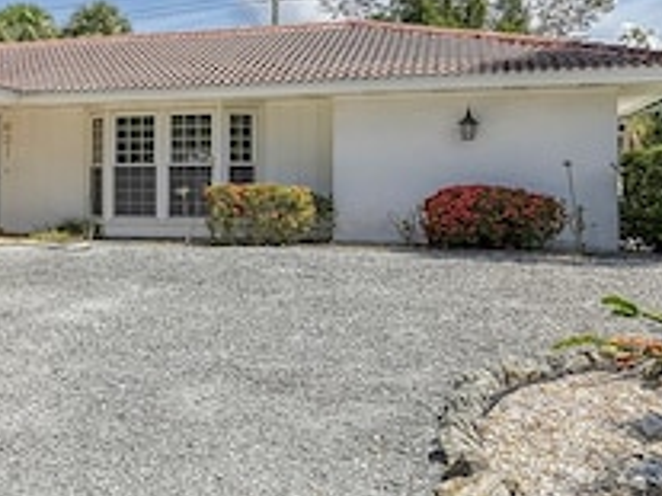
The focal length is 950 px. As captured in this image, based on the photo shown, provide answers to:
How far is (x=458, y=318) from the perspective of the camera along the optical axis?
9794 millimetres

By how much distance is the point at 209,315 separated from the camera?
9485 mm

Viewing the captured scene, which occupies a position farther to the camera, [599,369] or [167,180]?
[167,180]

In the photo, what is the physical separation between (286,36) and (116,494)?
16.5 m

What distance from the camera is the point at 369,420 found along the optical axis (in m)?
6.20

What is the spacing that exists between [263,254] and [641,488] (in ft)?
31.6

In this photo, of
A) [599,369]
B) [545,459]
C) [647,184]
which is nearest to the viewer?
[545,459]

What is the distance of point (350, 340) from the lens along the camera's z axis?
8554 millimetres

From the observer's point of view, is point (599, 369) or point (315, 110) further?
point (315, 110)

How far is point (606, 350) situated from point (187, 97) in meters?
10.3

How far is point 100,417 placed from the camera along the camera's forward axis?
19.2ft

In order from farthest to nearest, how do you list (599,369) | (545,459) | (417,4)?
1. (417,4)
2. (599,369)
3. (545,459)

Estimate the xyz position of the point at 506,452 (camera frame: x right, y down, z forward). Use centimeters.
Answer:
(86, 106, 564)

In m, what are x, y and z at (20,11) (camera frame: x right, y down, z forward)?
(-12.33, -9.48, 36.28)

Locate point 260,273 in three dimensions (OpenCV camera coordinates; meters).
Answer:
(-0.93, 0.32, 12.41)

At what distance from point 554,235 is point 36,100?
8881mm

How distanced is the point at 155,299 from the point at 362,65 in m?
7.67

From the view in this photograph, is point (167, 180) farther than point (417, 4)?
No

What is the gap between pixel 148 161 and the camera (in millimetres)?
17617

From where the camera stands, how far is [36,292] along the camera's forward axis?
10384mm

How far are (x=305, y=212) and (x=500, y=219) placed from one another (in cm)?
297

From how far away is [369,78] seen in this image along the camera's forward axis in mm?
15828

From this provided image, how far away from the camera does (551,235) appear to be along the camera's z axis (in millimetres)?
15981
